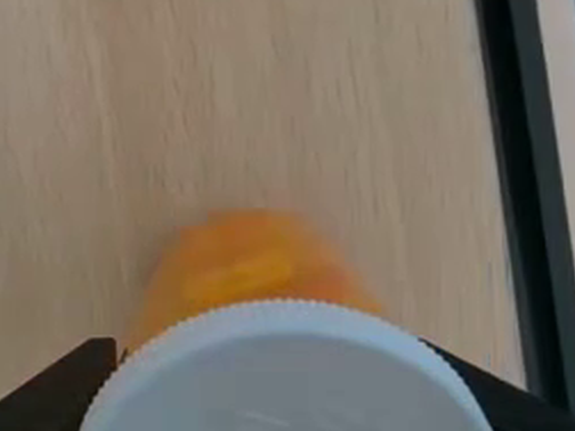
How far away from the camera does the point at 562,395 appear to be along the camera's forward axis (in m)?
0.166

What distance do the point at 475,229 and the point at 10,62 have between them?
0.301 ft

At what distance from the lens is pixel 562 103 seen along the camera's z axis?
16.1cm

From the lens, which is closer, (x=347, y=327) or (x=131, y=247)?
(x=347, y=327)

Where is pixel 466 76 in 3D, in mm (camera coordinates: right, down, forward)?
(33, -26, 143)

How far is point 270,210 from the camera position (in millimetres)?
137

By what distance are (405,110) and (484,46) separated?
0.064 feet

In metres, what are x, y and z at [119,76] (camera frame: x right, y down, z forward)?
(-0.030, -0.024, 0.128)

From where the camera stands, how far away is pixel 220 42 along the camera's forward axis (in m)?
0.131

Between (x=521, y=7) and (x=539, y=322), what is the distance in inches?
2.49

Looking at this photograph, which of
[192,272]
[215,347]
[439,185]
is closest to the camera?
[215,347]

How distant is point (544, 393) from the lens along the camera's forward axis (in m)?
0.159

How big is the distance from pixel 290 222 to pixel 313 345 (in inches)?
2.86

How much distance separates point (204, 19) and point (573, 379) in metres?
0.110

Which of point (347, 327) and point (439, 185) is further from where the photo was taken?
point (439, 185)

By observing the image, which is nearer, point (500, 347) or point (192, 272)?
point (192, 272)

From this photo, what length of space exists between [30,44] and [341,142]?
0.058 meters

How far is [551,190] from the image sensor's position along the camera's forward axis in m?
0.159

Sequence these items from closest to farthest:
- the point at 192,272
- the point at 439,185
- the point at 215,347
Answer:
the point at 215,347, the point at 192,272, the point at 439,185

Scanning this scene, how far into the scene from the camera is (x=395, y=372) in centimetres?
6.7

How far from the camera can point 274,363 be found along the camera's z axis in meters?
0.065

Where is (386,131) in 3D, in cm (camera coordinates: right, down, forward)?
(1.8, -1.6, 14.0)

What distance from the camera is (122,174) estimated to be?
0.130 meters
